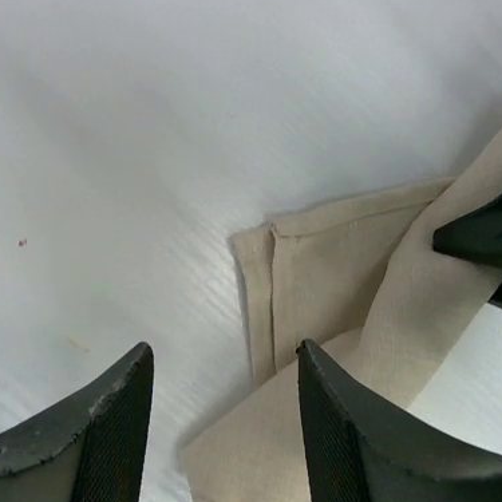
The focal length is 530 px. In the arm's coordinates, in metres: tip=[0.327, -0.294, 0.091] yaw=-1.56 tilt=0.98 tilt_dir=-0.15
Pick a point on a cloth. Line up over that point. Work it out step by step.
Cloth: at (346, 273)
Where the gripper would land: (180, 345)
Error right in the picture ≈ 0.079 m
Error up in the picture ≈ 0.033 m
Picture right, in the arm's axes = (cos(yaw), sin(yaw)) = (cos(-1.56), sin(-1.56)) = (0.011, -1.000)
Picture up, in the arm's axes = (-sin(yaw), cos(yaw)) = (1.000, 0.011)
Move = error right · picture right + error up · picture up = 0.079 · (0.011, -1.000) + 0.033 · (1.000, 0.011) = (0.034, -0.079) m
Goal = tip + move = (0.327, -0.294) + (0.034, -0.079) = (0.361, -0.373) m
Distance to move = √(0.034² + (-0.079)²) = 0.086 m
Lined up before moving (within 0.02 m)? 0.086 ≥ 0.02, so no
